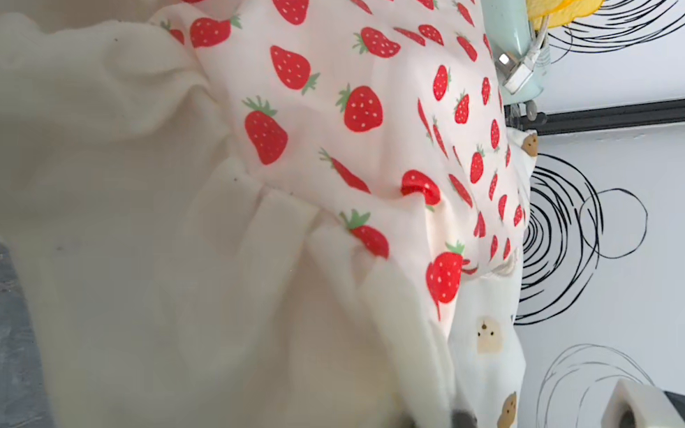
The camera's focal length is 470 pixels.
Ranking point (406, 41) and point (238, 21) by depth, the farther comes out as point (406, 41).
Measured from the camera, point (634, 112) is 74.1 centimetres away.
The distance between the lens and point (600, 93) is 75.9 centimetres.
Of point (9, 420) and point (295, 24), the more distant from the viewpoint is point (9, 420).
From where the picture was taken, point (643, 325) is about 68.5 centimetres away.
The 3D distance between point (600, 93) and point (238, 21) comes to 79.5 centimetres.
